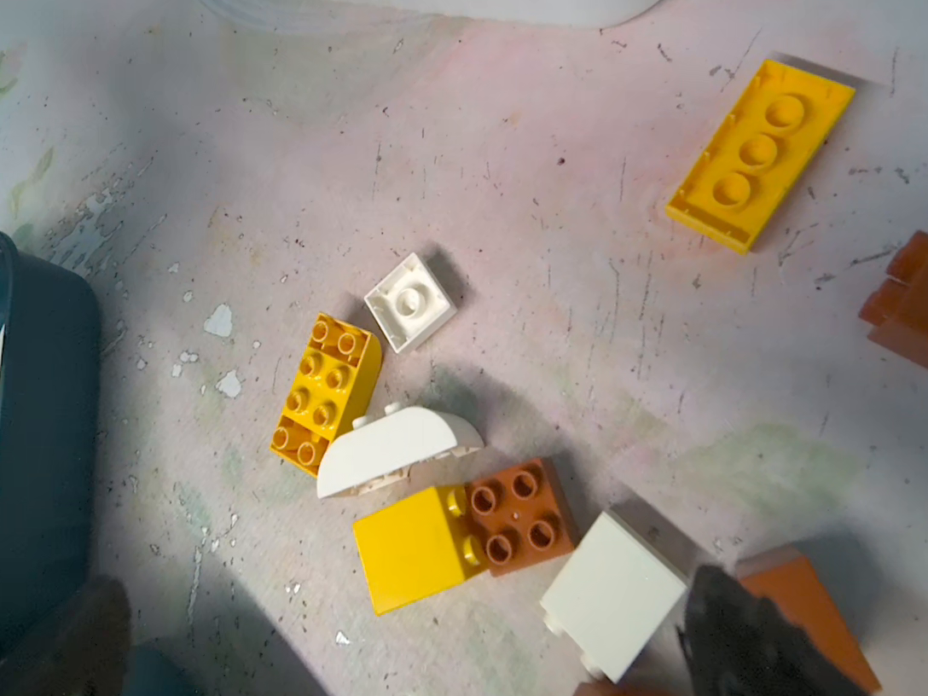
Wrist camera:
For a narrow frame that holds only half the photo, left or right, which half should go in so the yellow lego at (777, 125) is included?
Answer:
right
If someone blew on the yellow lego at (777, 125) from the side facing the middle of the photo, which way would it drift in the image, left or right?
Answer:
right
